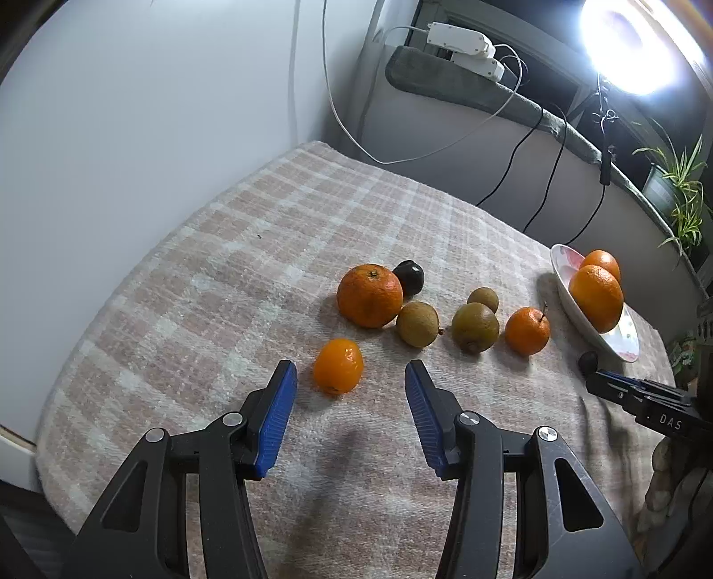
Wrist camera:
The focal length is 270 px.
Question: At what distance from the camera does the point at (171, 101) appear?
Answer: 11.7 centimetres

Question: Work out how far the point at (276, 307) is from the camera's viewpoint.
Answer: 15.9 centimetres

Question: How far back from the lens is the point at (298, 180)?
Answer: 27.0 centimetres

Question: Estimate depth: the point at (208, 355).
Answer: 12.7 centimetres

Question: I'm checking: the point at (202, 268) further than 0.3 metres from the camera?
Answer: no

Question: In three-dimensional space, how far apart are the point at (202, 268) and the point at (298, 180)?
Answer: 15.6 centimetres

